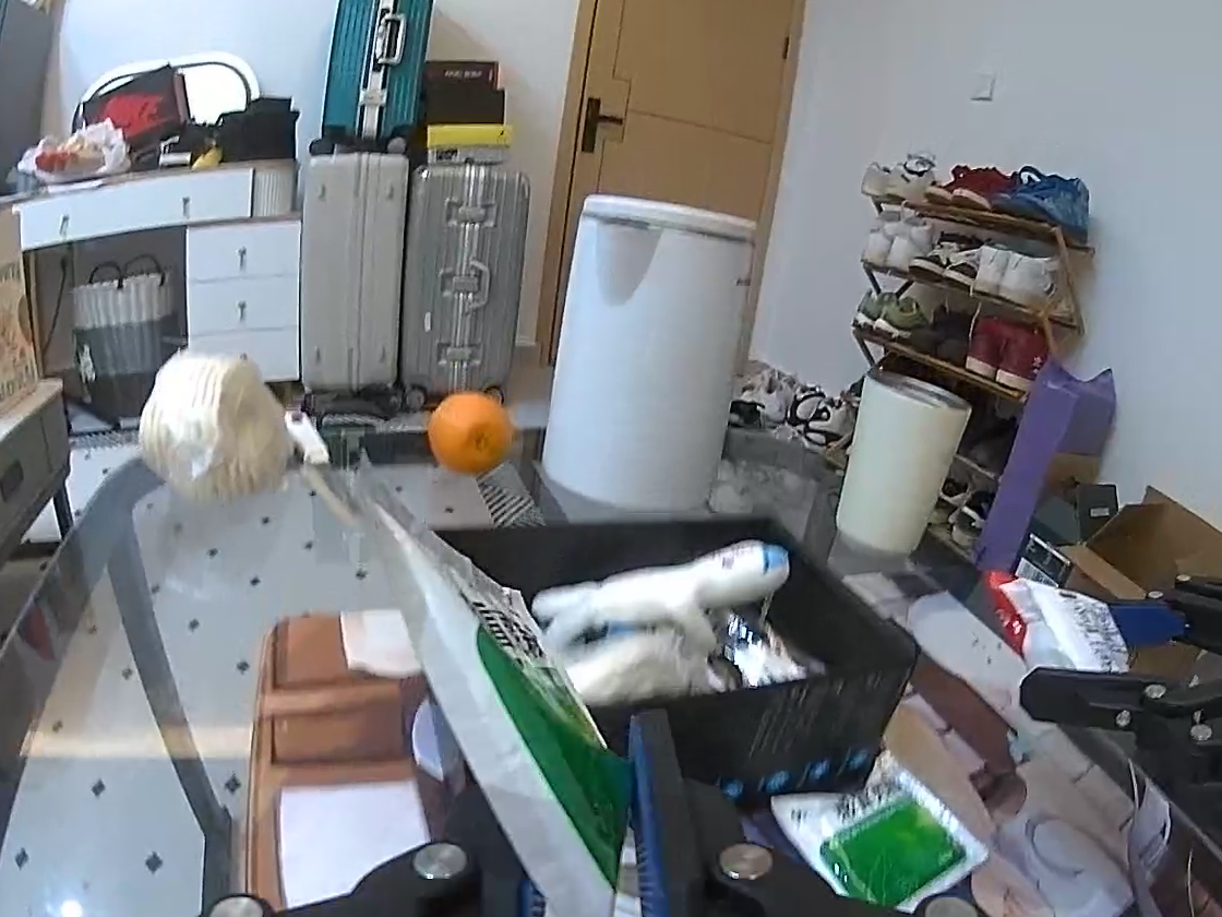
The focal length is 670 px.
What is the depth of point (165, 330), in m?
1.606
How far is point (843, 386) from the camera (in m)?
2.241
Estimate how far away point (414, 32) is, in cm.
139.3
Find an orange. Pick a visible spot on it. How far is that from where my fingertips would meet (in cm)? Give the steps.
Where the fingertips would meet: at (595, 732), depth ≈ 13.1 cm
Orange: at (469, 425), depth ≈ 47.5 cm
Ahead = object depth - fingertip depth = 47.5 - 13.1 = 34.4 cm
Right of the fingertips ≈ -9.2 cm
Down from the fingertips ≈ -13.1 cm
Total distance = √(ahead² + right² + down²) = √(34.4² + (-9.2)² + (-13.1)²) = 37.9 cm
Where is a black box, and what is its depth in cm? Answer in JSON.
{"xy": [803, 736], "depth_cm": 23.4}
